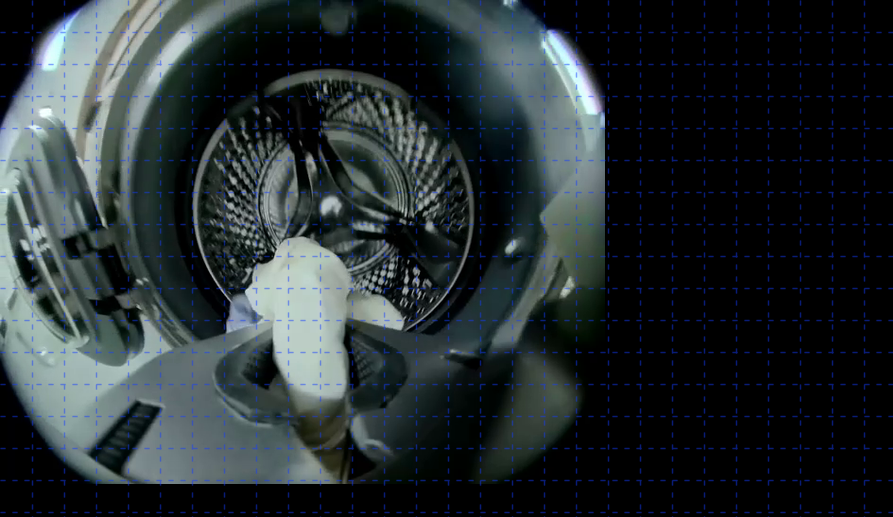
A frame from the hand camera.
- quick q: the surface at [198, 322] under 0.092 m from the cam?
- Nope.
